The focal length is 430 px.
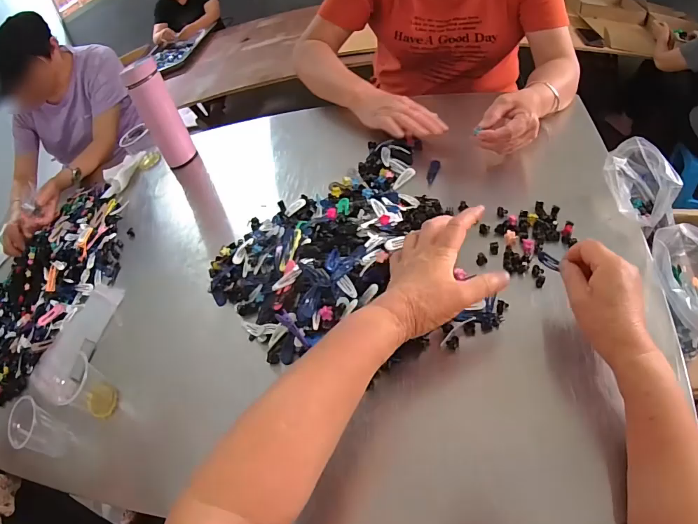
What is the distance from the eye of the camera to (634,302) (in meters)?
0.307

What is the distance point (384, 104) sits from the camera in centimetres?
63.3

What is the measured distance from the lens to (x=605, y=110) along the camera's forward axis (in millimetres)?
1813

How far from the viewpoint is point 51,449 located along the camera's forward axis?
492 mm

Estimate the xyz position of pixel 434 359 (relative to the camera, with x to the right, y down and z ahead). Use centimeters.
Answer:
(8.6, 9.8, 42.4)

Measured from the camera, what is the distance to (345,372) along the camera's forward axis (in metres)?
0.330

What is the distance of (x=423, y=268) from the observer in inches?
14.84

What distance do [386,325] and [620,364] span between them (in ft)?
0.650

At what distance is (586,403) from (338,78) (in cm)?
61.7

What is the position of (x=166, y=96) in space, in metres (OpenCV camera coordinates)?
(-0.330, -0.298, 0.678)

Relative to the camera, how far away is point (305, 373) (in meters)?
0.316

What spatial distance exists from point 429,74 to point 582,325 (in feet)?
2.102

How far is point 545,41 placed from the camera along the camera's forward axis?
2.197 ft

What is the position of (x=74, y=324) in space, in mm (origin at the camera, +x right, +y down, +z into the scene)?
(-443, 77, 580)

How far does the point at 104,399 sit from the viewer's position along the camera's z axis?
477mm
